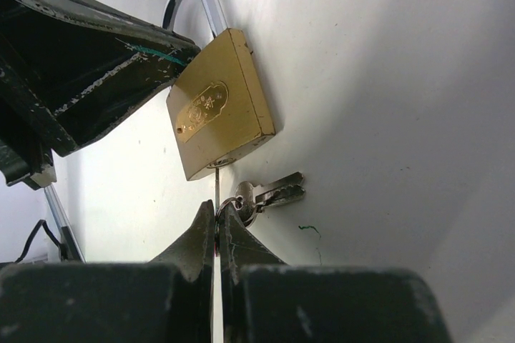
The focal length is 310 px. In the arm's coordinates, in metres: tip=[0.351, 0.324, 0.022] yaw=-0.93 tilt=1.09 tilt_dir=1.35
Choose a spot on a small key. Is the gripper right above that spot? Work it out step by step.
Small key: pixel (257, 196)
Spot straight below the gripper: (241, 202)
Gap right in the picture: about 0.016 m
Gap up in the picture: about 0.007 m
Picture right, in the arm's axes = (cos(yaw), sin(yaw)) = (cos(-0.93), sin(-0.93)) = (0.598, -0.802)
Picture up, in the arm's axes = (-sin(yaw), cos(yaw)) = (0.802, 0.598)
Move = gap right * picture right + gap up * picture up = 0.016 * (0.598, -0.802) + 0.007 * (0.802, 0.598) = (0.015, -0.009) m
New position = tip + move = (0.351, 0.324) + (0.015, -0.009) = (0.366, 0.315) m
Distance to move = sqrt(0.015^2 + (-0.009)^2) = 0.017 m
Lined up (within 0.02 m)? 0.017 < 0.02, so yes
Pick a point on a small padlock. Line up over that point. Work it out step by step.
Small padlock: pixel (215, 100)
Spot straight below the gripper: (241, 202)
Gap right in the picture: about 0.001 m
Gap up in the picture: about 0.050 m
Picture right, in the arm's axes = (cos(yaw), sin(yaw)) = (cos(-0.93), sin(-0.93)) = (0.598, -0.802)
Picture up, in the arm's axes = (-sin(yaw), cos(yaw)) = (0.802, 0.598)
Move = gap right * picture right + gap up * picture up = 0.001 * (0.598, -0.802) + 0.050 * (0.802, 0.598) = (0.041, 0.029) m
New position = tip + move = (0.351, 0.324) + (0.041, 0.029) = (0.392, 0.353) m
Distance to move = sqrt(0.041^2 + 0.029^2) = 0.050 m
Lined up to begin with (within 0.02 m)? 0.050 >= 0.02, so no
